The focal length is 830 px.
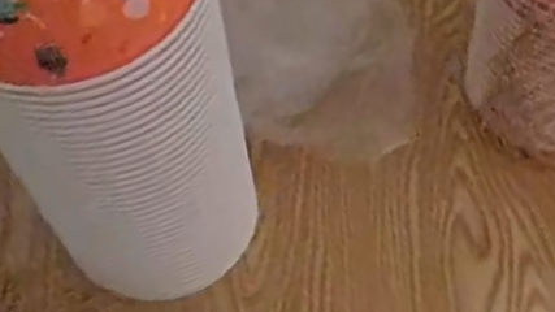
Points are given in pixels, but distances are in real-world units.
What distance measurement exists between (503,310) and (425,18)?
0.303 meters

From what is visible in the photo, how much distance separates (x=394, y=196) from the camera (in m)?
0.710

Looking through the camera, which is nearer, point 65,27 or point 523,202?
point 65,27

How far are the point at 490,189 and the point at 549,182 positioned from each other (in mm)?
55

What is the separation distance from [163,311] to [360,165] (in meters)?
0.209

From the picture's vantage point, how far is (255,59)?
28.84 inches

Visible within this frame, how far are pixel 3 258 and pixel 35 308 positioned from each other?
6.5 centimetres

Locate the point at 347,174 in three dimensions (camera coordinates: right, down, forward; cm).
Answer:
(6.1, 1.6, 71.8)

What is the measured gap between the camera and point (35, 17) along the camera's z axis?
0.413m

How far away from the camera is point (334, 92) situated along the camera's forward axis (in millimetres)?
737

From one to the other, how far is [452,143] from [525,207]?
86mm

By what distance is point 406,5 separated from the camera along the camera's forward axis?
0.813 m

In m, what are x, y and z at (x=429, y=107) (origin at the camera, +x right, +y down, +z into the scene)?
(0.138, -0.044, 0.752)

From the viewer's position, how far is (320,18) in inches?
29.76

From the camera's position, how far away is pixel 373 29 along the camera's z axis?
773 millimetres

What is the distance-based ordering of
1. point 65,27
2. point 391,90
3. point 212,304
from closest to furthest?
point 65,27 < point 212,304 < point 391,90

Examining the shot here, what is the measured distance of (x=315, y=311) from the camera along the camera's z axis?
659 millimetres

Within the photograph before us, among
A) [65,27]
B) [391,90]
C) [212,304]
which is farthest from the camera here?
[391,90]

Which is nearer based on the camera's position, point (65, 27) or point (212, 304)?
point (65, 27)

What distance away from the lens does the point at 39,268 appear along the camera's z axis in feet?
2.234

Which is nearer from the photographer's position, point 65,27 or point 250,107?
point 65,27

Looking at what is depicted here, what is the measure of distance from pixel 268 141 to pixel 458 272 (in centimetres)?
19.8

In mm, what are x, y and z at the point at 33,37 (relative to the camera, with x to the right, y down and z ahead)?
(-121, -59, 426)
